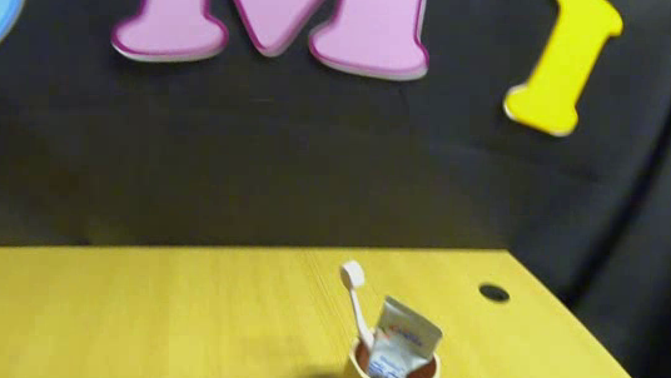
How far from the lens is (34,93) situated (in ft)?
1.150

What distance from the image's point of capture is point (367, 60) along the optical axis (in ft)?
1.473

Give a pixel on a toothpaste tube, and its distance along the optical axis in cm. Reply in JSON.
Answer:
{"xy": [403, 339], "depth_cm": 26.0}

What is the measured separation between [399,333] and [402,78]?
13.59 inches

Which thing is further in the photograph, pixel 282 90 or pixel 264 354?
pixel 282 90

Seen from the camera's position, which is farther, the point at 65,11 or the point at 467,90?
the point at 467,90

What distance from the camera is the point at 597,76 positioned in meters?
0.539

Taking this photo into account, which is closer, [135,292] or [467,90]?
[135,292]

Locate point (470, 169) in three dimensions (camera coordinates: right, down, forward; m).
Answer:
(0.201, -0.040, 0.584)

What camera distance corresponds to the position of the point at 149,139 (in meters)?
0.434

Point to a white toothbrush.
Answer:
[353, 280]

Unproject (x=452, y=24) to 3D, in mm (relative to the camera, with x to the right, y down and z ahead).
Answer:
(147, -240, 451)

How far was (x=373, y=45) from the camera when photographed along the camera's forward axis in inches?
17.32

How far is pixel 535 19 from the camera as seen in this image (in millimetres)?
467

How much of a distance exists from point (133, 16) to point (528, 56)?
492 millimetres

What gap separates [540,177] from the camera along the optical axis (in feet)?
2.050

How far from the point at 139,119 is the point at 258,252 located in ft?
0.913

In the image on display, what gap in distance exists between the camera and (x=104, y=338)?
35.0 cm

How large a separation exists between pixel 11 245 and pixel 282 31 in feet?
1.649
